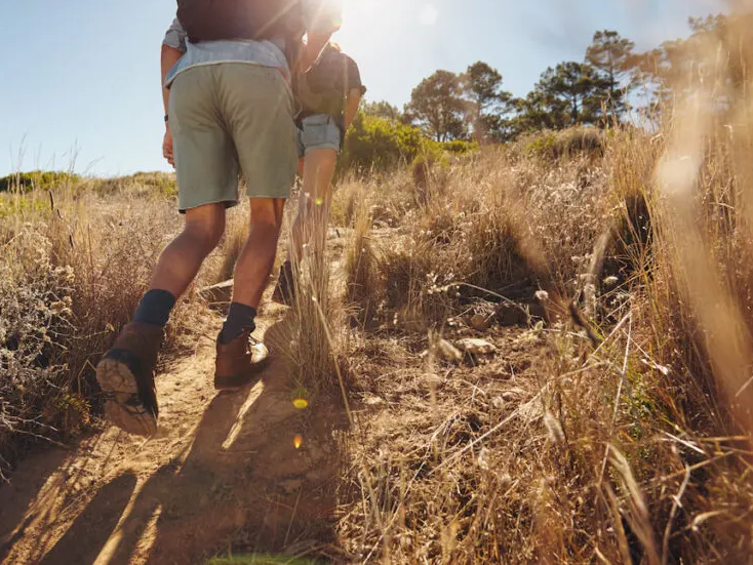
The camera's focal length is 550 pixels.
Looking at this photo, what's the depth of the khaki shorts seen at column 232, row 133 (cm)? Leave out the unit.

169

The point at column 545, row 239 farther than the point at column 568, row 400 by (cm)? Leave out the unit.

105

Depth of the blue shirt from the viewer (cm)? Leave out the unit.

163

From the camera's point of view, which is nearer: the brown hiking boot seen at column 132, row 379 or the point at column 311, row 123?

brown hiking boot seen at column 132, row 379

